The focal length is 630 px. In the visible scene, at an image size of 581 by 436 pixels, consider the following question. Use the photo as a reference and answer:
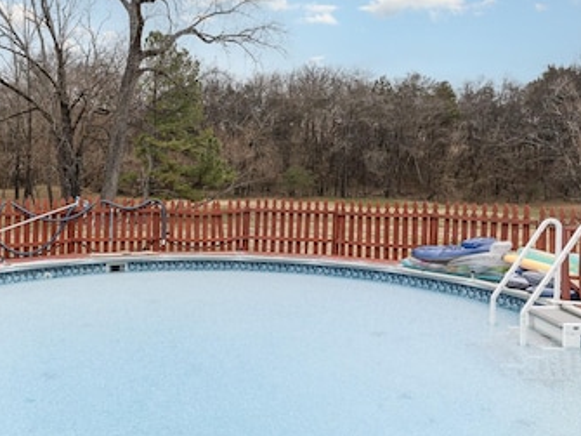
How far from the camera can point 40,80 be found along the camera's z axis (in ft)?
56.9

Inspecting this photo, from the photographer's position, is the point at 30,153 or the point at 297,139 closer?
the point at 30,153

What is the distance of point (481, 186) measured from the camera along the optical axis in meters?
32.3

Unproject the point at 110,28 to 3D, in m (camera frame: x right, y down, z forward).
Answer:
(-5.09, -5.33, 17.33)

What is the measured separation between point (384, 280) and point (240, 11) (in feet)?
28.4

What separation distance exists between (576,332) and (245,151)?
21536 millimetres

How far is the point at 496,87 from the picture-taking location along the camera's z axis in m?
34.5

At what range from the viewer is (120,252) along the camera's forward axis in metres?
10.6

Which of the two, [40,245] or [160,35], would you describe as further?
[160,35]

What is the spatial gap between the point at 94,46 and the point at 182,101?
173 inches

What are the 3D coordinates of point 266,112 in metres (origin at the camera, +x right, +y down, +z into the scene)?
(-1.29, -5.31, 31.74)

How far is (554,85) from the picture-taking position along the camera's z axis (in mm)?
30250

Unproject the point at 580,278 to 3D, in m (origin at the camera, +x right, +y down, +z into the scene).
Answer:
(3.30, 0.70, 7.67)

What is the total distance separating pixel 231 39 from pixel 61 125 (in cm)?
531

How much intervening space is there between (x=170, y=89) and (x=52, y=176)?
604 centimetres

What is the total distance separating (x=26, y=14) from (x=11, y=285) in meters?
9.59

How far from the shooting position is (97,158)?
2170cm

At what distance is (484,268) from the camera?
29.4 feet

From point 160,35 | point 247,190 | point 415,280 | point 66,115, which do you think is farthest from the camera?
point 247,190

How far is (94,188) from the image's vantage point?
914 inches

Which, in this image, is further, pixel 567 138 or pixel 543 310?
pixel 567 138

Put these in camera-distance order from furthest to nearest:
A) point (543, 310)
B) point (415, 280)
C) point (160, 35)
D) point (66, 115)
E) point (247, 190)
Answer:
point (247, 190) > point (160, 35) > point (66, 115) > point (415, 280) > point (543, 310)

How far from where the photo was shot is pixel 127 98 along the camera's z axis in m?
15.4
